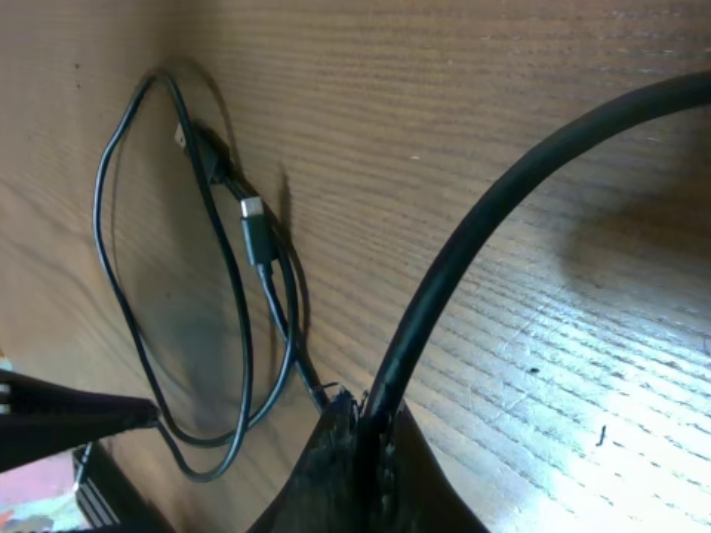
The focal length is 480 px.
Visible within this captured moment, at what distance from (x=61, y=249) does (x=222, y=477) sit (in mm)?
269

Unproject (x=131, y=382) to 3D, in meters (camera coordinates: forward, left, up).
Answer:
(0.356, 0.167, -0.086)

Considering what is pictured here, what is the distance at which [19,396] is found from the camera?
20.7cm

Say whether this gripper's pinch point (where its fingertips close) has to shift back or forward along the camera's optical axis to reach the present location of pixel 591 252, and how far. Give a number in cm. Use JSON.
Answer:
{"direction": "forward", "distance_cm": 2.8}

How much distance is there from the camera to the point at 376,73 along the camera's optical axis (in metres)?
0.16

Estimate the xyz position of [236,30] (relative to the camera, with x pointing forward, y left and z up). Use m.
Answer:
(0.207, 0.052, 0.103)

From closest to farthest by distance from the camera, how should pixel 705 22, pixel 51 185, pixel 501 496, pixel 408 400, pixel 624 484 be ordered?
pixel 705 22
pixel 624 484
pixel 501 496
pixel 408 400
pixel 51 185

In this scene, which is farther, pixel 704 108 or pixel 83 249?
pixel 83 249

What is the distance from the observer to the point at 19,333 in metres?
0.58

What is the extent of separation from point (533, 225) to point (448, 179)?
3.0 centimetres

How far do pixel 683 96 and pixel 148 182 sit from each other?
0.876 ft

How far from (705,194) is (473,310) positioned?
0.07 metres

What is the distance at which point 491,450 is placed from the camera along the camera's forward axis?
0.15 m

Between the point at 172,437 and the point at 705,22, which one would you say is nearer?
the point at 705,22

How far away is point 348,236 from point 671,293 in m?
0.10

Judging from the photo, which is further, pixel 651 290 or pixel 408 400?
pixel 408 400

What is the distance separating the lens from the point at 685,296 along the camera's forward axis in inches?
4.32

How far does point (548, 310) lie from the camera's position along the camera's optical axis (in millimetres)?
132

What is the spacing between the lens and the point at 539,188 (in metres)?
0.13

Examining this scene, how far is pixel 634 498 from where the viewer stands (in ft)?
0.41

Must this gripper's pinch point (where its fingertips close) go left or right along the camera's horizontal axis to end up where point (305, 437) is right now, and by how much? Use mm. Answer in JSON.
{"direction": "left", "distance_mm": 22}

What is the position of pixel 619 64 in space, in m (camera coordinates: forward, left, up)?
(0.112, -0.062, 0.048)

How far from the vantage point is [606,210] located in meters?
0.12

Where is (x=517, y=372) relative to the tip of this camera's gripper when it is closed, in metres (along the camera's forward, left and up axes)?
(0.047, -0.048, 0.003)

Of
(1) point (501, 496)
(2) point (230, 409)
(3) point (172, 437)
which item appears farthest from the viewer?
(3) point (172, 437)

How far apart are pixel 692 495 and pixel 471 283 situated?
2.97 inches

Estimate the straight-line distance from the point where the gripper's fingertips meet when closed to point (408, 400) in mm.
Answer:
81
